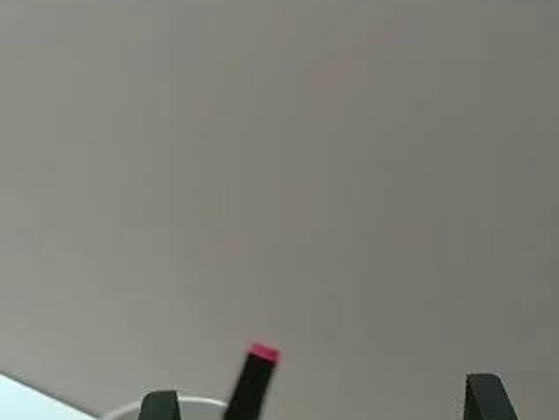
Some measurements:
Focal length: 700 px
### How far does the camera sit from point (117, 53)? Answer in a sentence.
Relative to the camera, point (117, 53) sits at a depth of 39.2 cm.

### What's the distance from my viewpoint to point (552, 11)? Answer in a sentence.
Point (552, 11) is at a depth of 26.7 cm.

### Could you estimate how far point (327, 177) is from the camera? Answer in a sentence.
The range from the camera to point (327, 177) is 34.3 cm.

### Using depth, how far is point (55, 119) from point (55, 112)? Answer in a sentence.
As the crow flies, point (55, 119) to point (55, 112) is 0.5 cm.

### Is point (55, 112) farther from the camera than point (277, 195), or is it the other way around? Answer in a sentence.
Comparing how far point (55, 112) and point (277, 195) are from the camera, the farther is point (55, 112).

